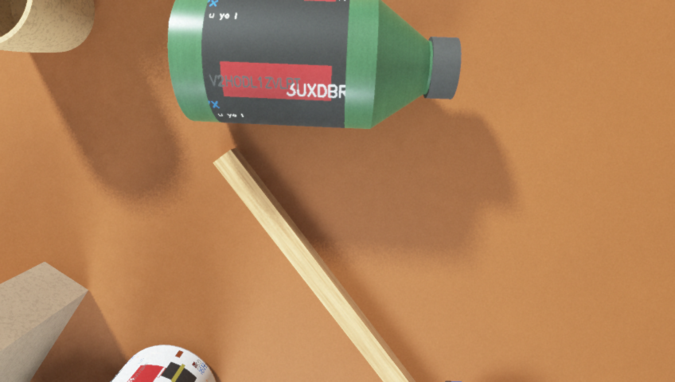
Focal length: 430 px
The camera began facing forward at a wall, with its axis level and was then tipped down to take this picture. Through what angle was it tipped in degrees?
~79 deg
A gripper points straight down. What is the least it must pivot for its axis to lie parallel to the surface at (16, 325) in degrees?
~0 deg
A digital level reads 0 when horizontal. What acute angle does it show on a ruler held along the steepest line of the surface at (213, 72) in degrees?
~14 deg
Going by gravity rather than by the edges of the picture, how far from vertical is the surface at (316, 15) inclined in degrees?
~55 deg
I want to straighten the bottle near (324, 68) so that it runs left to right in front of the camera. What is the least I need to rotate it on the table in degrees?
~2 deg
